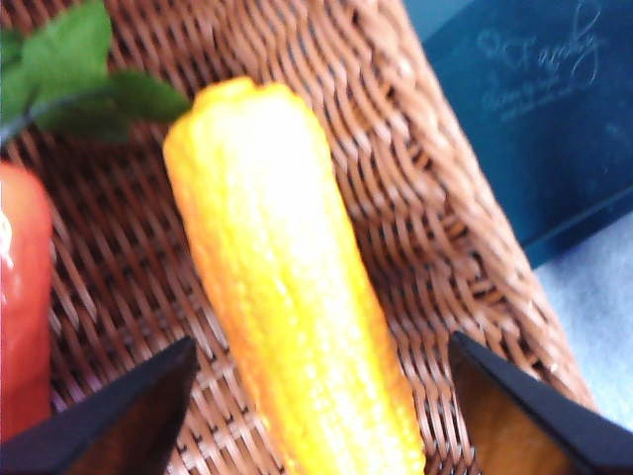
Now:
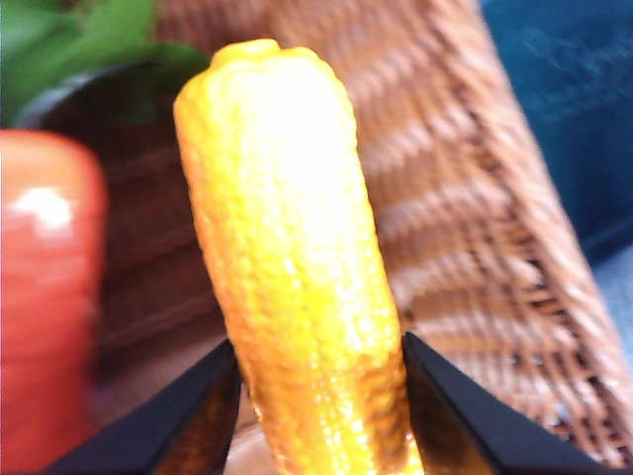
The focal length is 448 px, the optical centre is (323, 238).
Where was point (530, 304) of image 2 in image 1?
[474, 295]
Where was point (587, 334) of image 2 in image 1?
[531, 323]
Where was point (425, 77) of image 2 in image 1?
[364, 85]
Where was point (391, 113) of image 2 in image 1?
[335, 119]
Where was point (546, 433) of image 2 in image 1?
on the gripper
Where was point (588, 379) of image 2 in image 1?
[534, 365]
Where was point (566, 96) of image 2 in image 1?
[522, 94]
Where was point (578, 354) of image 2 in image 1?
[521, 341]
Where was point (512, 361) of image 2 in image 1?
hidden
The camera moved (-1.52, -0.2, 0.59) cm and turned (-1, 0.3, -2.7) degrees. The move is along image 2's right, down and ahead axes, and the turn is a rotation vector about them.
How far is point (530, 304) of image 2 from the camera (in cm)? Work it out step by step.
In image 1: (474, 295)
Lens distortion: small
Corrected for the turn = (474, 295) rotated by (1, -0.3, 2.7) degrees = (468, 294)
Shift in x = 468 - 530 = -62 px
Pixels from centre = 468 - 323 = 145 px
Depth = (focal length · move right - pixels from centre · move ahead) / shift = (448 · (-1.52) - 145 · 0.59) / (-62) = (-680.96 - 85.55) / (-62) = -766.51 / (-62) = 12.4 cm
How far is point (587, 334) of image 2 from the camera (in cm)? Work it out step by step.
In image 1: (531, 323)
Lens distortion: small
Corrected for the turn = (531, 323) rotated by (1, -0.3, 2.7) degrees = (523, 324)
Shift in x = 523 - 587 = -64 px
Pixels from centre = 523 - 323 = 200 px
Depth = (focal length · move right - pixels from centre · move ahead) / shift = (448 · (-1.52) - 200 · 0.59) / (-64) = (-680.96 - 118) / (-64) = -798.96 / (-64) = 12.5 cm
